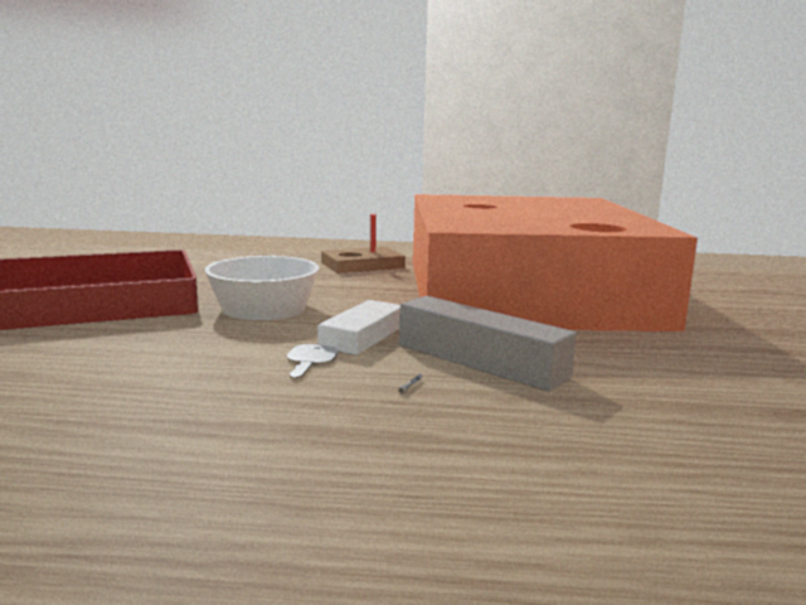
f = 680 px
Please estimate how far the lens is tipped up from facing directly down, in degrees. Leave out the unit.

74

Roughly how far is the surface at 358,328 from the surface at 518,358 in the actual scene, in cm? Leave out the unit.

10.2

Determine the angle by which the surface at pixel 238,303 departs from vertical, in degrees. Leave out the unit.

20

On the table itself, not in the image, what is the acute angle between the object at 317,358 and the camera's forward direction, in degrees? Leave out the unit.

10

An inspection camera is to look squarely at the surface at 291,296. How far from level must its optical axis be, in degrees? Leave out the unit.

19

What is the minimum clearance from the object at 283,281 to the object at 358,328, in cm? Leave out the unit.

4.5

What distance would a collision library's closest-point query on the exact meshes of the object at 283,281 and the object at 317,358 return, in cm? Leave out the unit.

6.2

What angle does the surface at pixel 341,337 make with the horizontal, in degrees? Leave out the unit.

89

